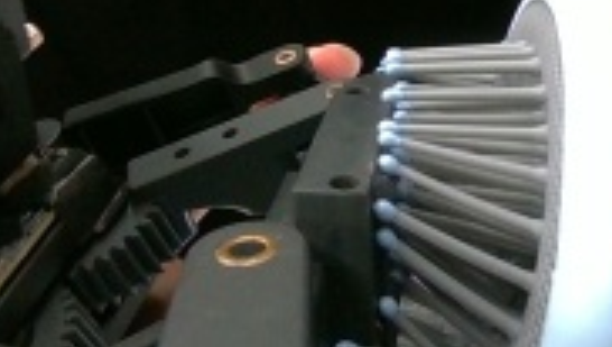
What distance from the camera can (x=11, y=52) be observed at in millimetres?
148

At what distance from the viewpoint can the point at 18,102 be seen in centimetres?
15.2

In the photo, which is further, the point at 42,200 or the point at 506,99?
the point at 42,200

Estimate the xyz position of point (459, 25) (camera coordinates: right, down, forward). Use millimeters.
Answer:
(303, -294, 1416)

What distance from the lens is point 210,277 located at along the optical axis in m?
0.072

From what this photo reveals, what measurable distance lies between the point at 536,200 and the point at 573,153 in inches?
0.42

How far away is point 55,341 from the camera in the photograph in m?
0.142

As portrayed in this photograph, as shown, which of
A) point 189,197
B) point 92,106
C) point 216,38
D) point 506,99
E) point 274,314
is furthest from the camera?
point 216,38

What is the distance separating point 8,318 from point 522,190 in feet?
0.309

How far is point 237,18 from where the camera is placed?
1233mm

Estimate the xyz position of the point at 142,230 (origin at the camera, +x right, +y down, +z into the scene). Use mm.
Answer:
(-30, 11, 152)

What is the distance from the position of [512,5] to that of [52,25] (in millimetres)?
861

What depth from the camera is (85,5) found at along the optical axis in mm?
1143

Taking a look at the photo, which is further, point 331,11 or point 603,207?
point 331,11

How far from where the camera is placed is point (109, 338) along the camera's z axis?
154 mm

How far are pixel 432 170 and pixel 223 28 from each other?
117.4 centimetres

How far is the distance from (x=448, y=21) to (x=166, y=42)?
21.28 inches

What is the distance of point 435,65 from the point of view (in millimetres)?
100

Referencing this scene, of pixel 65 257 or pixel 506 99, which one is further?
pixel 65 257

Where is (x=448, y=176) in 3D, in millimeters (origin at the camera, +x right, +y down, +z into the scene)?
(17, 0, 86)

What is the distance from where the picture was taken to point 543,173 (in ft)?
0.266

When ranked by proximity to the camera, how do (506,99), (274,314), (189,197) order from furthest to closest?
1. (189,197)
2. (506,99)
3. (274,314)
